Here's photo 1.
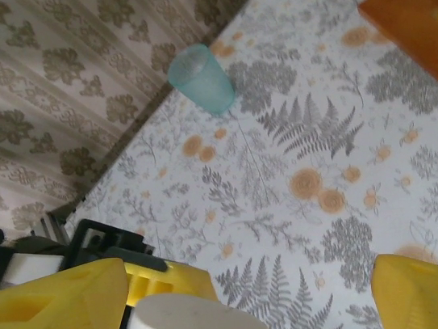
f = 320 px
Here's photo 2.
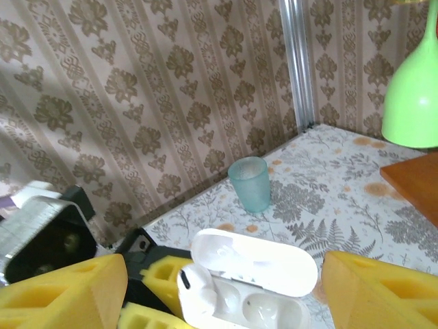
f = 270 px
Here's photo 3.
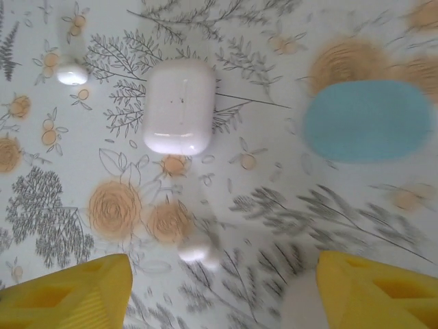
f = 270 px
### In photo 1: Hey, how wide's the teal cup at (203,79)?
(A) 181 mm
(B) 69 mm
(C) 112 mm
(B)

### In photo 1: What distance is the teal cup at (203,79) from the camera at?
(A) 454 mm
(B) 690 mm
(A)

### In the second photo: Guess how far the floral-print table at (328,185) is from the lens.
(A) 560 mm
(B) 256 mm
(A)

